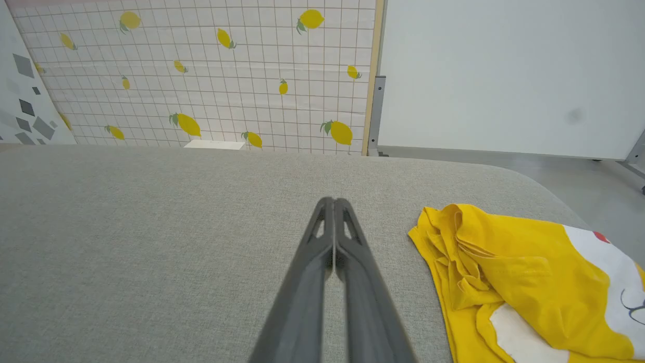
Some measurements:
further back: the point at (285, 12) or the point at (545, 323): the point at (285, 12)
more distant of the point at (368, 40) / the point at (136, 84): the point at (136, 84)
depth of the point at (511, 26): 85.5 centimeters
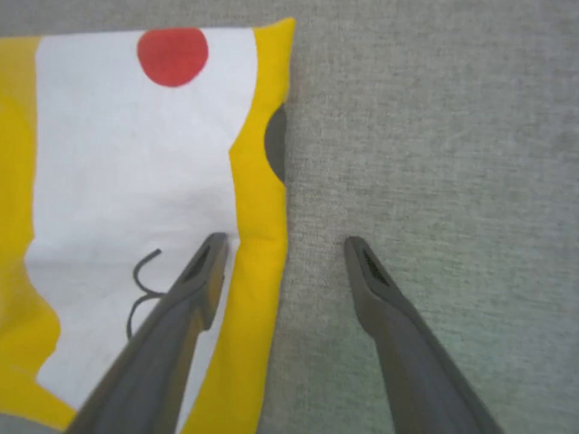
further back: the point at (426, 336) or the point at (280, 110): the point at (280, 110)
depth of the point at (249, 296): 10.3 centimeters
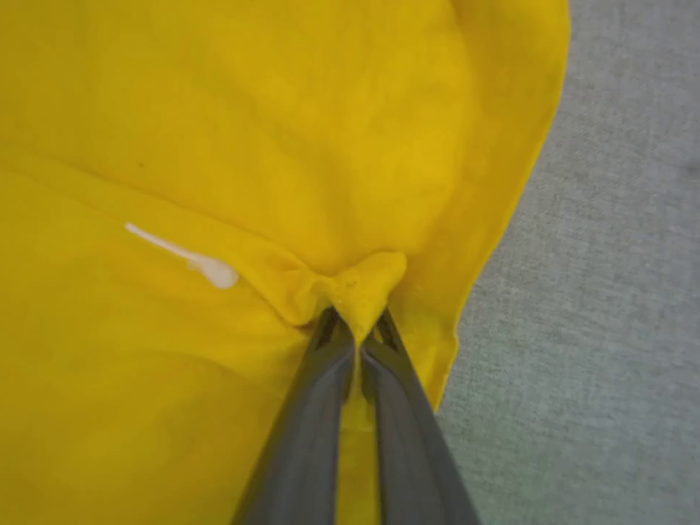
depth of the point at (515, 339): 9.7 centimeters
